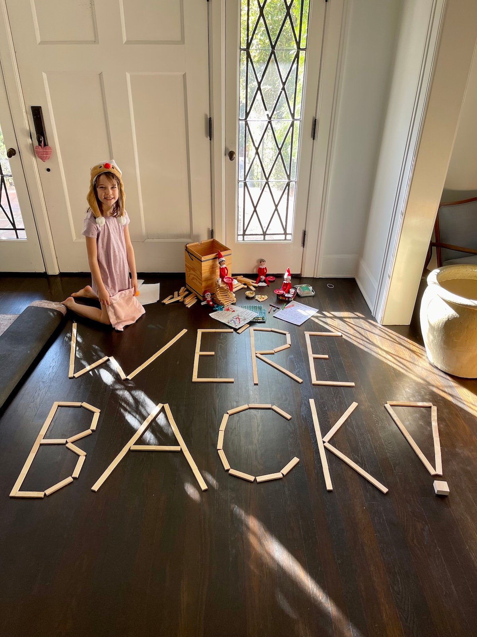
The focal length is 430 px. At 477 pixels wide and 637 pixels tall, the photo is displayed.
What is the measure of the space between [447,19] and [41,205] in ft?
9.78

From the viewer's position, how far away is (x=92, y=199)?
2.69m

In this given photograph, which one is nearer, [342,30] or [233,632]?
[233,632]

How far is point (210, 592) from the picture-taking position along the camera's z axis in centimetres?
151

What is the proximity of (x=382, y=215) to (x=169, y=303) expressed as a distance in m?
1.72

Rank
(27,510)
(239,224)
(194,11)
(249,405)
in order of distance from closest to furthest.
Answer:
(27,510), (249,405), (194,11), (239,224)

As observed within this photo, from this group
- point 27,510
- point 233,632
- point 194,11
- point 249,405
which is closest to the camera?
point 233,632

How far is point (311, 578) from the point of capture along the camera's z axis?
5.11 feet

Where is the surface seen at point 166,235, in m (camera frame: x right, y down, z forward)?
(-0.61, -0.70, 3.61)

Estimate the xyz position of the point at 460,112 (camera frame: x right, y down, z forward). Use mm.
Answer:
(1371, -1270, 2633)

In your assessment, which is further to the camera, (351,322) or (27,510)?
(351,322)

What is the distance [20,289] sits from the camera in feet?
11.4

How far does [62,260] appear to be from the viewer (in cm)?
365

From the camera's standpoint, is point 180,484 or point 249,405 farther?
point 249,405

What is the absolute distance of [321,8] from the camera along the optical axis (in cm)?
283

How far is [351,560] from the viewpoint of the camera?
63.7 inches

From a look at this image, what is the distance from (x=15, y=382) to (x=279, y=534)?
1.64 metres

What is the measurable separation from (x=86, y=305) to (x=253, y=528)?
6.94ft

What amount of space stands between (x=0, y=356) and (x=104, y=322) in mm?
707

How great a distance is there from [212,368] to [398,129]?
199 centimetres

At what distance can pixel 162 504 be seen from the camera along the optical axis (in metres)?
1.80

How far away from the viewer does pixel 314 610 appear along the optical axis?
57.7 inches

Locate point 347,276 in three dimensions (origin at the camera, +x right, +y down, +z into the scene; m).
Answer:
(0.96, -0.37, 3.77)
